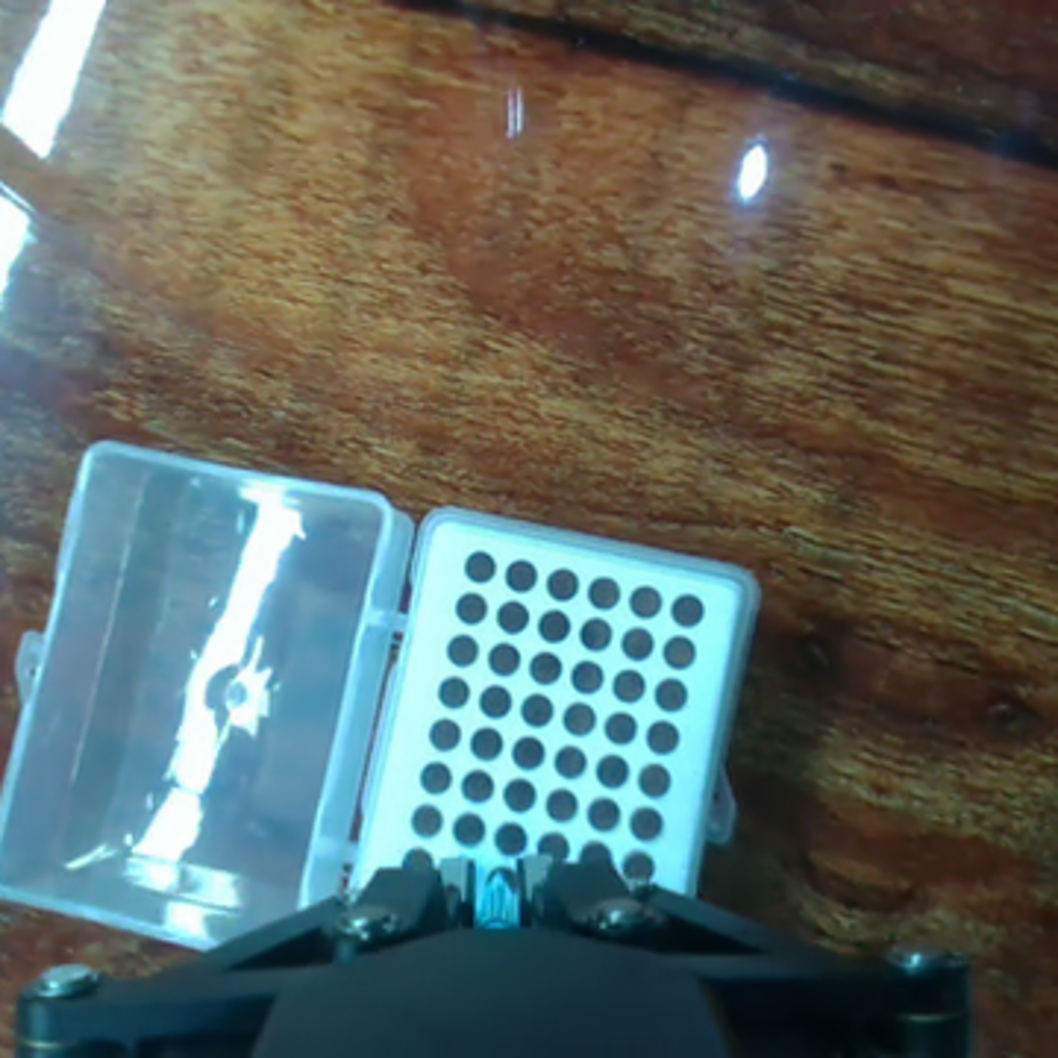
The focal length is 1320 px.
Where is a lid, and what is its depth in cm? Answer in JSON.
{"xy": [177, 797], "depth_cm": 37.9}
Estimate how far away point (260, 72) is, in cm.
39.8
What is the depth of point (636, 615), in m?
0.325
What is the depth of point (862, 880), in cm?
37.4
